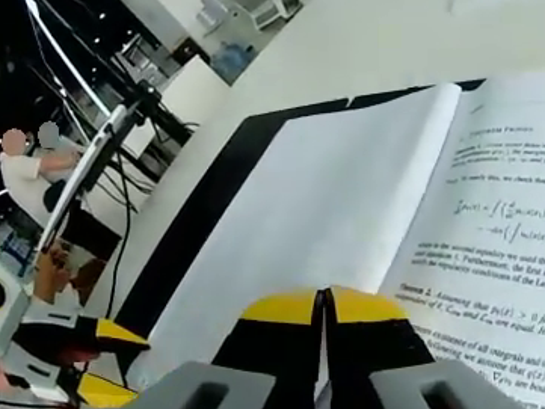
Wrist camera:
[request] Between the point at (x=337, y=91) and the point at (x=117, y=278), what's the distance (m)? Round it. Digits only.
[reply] 0.38
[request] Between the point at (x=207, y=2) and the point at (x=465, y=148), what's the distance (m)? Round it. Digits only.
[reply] 3.90
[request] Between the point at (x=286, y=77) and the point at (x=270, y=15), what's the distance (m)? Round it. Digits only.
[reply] 2.85
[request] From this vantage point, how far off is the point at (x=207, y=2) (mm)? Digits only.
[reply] 3145
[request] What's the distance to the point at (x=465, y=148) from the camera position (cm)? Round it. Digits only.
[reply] 13
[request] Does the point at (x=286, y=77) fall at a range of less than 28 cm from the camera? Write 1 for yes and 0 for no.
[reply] 0
